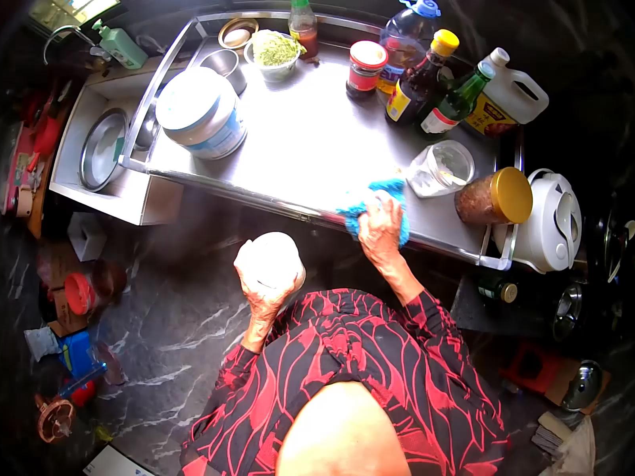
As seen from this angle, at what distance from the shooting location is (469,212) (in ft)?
1.351

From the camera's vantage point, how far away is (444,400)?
19.5 cm

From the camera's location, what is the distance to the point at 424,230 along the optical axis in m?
0.468

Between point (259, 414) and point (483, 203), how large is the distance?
1.500 feet

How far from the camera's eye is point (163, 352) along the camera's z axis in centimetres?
137.8

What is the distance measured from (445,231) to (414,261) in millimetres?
800

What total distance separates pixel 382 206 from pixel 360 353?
0.251 meters

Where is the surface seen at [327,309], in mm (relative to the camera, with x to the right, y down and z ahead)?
(19, 133, 444)

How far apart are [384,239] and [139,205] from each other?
0.632 metres

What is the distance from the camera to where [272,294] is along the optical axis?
1.216 feet

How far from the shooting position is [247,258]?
1.234 feet

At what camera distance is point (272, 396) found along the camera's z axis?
0.215 metres

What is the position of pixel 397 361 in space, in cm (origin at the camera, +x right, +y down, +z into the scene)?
(9.5, 14.7, 25.3)

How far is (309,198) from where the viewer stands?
0.473 m

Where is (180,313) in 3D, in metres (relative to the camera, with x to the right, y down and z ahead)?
(-0.915, 0.503, 1.387)

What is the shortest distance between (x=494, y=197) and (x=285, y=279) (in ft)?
1.202

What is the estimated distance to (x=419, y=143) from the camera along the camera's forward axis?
45.0 cm

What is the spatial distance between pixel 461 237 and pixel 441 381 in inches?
12.95
